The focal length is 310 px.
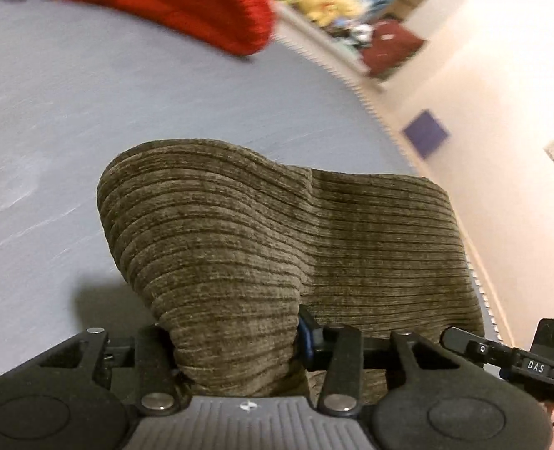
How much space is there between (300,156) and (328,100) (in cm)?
56.1

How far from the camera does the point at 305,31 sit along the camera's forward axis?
4.070 ft

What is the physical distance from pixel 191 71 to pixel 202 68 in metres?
0.05

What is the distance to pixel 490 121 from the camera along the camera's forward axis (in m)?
1.34

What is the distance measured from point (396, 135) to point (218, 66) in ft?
3.36

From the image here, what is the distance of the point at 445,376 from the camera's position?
0.07 m

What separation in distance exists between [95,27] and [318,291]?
626 millimetres

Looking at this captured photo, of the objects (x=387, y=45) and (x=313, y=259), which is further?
(x=387, y=45)

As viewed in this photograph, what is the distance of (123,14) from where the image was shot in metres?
0.54

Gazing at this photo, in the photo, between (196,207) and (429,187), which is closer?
(196,207)

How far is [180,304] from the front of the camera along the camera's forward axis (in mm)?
97

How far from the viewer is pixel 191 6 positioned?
577mm

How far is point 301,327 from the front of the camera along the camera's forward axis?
0.384ft

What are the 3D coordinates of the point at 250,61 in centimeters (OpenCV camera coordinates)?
(-6.8, -46.5, 79.8)

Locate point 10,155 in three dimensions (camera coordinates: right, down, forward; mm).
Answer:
(-258, -72, 217)

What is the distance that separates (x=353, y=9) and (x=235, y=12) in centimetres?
107.6

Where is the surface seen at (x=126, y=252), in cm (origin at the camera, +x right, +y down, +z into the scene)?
(-5.4, 0.9, 10.3)

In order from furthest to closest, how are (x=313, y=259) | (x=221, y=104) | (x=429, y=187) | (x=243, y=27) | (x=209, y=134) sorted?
1. (x=243, y=27)
2. (x=221, y=104)
3. (x=209, y=134)
4. (x=429, y=187)
5. (x=313, y=259)

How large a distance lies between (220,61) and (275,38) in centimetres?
69.7

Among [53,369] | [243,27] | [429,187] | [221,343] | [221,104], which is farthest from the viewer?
[243,27]

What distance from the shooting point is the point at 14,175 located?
0.21 meters

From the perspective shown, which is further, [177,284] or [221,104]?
[221,104]

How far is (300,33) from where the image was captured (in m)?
1.25
